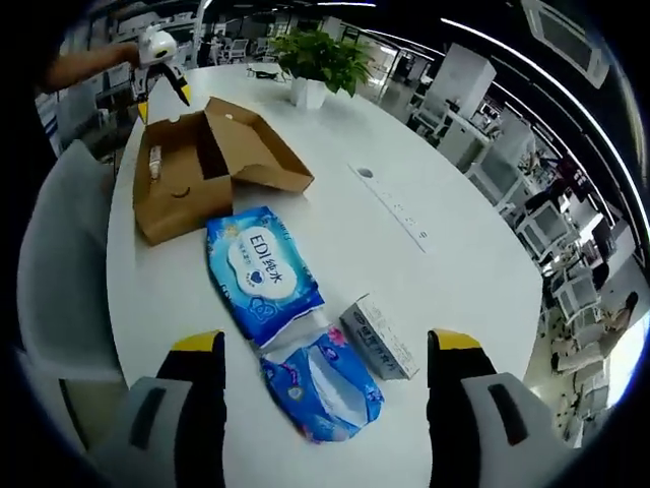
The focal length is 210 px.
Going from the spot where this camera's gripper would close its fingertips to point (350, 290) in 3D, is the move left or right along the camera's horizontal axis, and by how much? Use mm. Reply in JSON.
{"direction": "right", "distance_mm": 27}

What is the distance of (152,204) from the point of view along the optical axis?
0.704ft

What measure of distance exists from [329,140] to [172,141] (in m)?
0.441

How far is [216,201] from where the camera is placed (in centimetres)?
28.8

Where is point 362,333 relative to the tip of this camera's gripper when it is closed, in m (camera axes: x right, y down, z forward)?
(0.034, 0.061, 0.121)

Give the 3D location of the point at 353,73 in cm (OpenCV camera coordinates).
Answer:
(9.8, -58.9, 58.4)

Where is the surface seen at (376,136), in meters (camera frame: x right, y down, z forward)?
(0.184, -0.382, 0.709)

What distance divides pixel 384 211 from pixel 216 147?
1.183ft

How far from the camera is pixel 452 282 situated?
1.272 ft

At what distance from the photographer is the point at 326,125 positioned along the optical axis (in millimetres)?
657

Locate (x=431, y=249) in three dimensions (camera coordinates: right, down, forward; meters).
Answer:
(0.227, 0.019, 0.426)

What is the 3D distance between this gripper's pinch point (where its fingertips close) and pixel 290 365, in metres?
0.115

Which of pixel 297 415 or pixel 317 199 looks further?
pixel 317 199

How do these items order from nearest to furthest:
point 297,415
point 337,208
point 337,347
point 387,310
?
point 297,415, point 337,347, point 387,310, point 337,208

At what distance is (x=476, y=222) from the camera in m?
0.570

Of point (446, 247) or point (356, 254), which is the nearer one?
point (356, 254)

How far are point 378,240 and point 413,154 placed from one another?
1.687 feet

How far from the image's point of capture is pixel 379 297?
1.072 feet

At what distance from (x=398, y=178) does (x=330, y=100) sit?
2.015 feet

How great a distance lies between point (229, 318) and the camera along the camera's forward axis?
24.7cm

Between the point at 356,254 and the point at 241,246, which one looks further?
the point at 356,254

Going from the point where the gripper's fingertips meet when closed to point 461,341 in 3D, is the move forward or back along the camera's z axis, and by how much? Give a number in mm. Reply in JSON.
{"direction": "back", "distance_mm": 44}

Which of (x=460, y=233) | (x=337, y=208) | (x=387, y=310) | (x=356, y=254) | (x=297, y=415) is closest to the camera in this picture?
(x=297, y=415)

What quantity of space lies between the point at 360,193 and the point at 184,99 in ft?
1.450

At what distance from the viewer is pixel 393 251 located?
0.392 metres

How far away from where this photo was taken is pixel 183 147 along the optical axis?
0.414 meters

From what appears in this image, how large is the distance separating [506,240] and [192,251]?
918 millimetres
